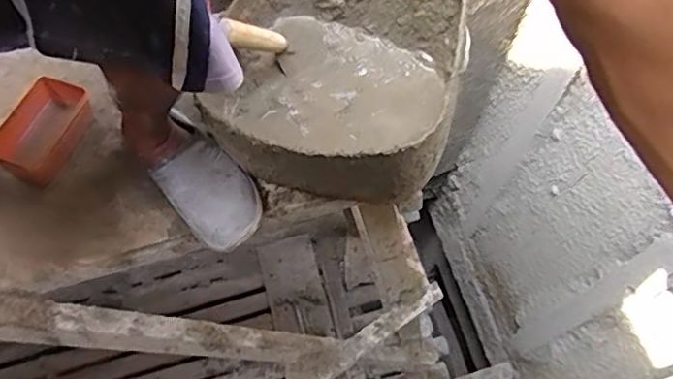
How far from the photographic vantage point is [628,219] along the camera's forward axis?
1390 millimetres

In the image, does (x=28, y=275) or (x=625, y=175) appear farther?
(x=625, y=175)

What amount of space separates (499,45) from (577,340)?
3.005ft

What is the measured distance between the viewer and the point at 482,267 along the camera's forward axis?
7.811ft

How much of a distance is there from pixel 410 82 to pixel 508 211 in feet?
4.097

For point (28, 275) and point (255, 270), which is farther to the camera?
point (255, 270)

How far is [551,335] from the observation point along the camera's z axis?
1.940 m

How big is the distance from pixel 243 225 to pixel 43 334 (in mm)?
313

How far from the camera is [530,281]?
1.986m

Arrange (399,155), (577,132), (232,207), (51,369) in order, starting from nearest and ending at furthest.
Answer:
(399,155), (232,207), (577,132), (51,369)

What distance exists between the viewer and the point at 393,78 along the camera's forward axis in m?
0.888

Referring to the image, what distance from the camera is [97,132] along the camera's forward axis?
2.903ft

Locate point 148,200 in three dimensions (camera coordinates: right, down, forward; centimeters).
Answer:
(-25.9, 1.3, 84.1)

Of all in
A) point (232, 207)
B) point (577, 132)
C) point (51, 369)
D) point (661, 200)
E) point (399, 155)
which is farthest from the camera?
point (51, 369)

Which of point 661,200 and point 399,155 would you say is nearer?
point 399,155

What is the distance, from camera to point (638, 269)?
140.8 cm

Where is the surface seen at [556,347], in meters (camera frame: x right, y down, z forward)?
(0.712, 0.506, 1.920)

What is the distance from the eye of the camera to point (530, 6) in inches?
58.35

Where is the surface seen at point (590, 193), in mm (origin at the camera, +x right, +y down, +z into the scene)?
(664, 8, 1520)

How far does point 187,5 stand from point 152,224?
1.423 feet

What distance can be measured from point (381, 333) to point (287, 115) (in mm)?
600

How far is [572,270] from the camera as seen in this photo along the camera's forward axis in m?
1.703

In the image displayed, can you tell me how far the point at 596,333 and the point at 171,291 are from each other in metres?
1.394
